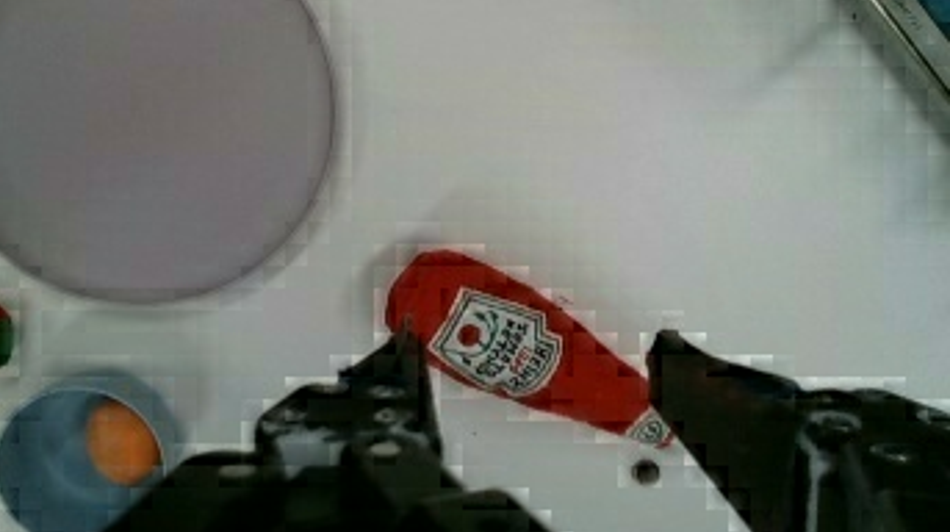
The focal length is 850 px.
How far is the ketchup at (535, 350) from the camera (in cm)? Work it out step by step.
Actual span ≈ 6.1 cm
Opposite edges: (512, 398), (558, 307)
Apparent span = √((558 − 512)² + (398 − 307)²) = 102 px
Depth = focal length × actual span ÷ apparent span = 850 × 6.1 ÷ 102 = 50.8 cm
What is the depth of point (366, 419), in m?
0.123
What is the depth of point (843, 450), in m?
0.118
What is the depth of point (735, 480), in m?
0.147
